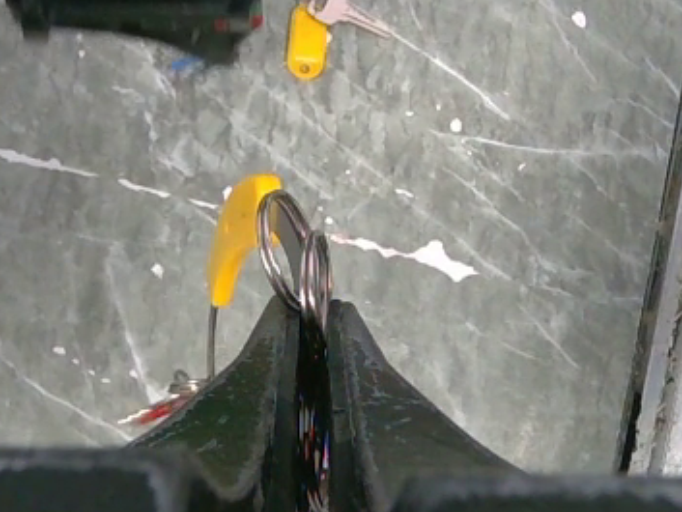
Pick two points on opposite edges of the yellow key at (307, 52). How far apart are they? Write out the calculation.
True size ≈ 4.0 cm
Edge pixels: (305, 78), (310, 15)
Apparent size = sqrt((310 - 305)^2 + (78 - 15)^2) = 63 px
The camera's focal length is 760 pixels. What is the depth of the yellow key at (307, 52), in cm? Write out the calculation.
Distance from the camera = focal length * true size / apparent size = 760 * 4.0 / 63 = 48.3 cm
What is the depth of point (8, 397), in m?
0.419
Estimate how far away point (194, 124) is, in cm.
44.8
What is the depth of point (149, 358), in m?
0.427
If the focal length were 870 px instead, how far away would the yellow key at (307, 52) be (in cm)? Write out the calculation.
Distance from the camera = focal length * true size / apparent size = 870 * 4.0 / 63 = 55.2 cm
